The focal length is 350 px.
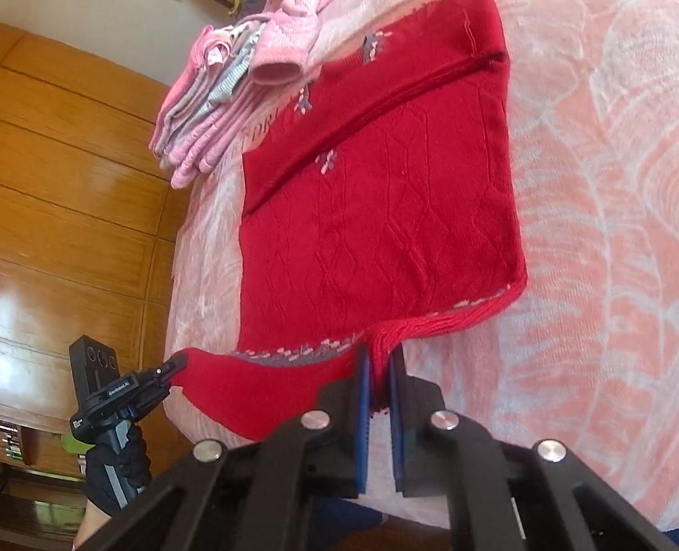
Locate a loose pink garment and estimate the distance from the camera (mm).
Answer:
[310,14], 575 mm

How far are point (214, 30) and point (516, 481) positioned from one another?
910 mm

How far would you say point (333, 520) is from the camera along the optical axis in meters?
0.443

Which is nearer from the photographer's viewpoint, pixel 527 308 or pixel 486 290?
pixel 527 308

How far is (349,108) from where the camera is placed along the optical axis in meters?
0.395

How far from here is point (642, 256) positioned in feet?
0.476

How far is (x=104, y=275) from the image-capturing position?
1573 millimetres

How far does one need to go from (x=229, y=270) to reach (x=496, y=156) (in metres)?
0.461

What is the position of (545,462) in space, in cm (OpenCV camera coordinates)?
(4.6, 4.4, 6.1)

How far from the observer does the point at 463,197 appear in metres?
0.252

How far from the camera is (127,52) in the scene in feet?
5.550

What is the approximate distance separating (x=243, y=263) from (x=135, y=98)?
86.10 inches

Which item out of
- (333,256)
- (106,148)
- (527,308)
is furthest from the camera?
(106,148)

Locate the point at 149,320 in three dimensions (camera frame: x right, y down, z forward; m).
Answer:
(-1.061, 0.250, 1.697)

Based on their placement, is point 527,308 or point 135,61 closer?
point 527,308

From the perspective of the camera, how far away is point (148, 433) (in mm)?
1567

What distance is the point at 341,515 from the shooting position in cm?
45.2

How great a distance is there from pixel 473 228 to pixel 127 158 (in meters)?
2.201
